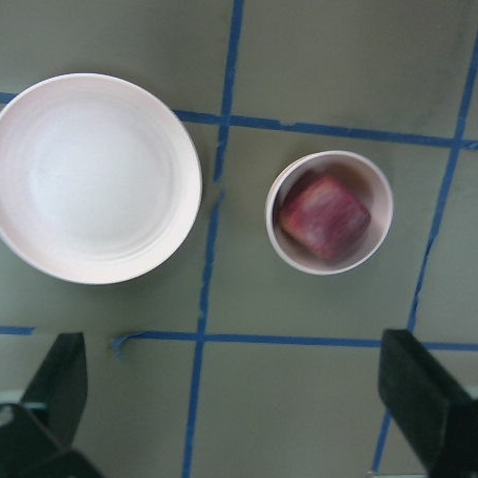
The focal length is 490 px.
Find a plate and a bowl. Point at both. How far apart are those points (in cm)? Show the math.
Plate: at (90, 174), depth ≈ 46.5 cm
Bowl: at (356, 171), depth ≈ 46.8 cm
Difference in the image plane ≈ 25.3 cm
Depth difference = 46.8 − 46.5 = 0.3 cm
Distance = √(difference in the image plane² + depth difference²) = √(25.3² + 0.3²) = 25.3 cm
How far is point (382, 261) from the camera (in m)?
0.53
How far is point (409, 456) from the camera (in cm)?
61.6
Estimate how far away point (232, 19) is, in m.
0.44
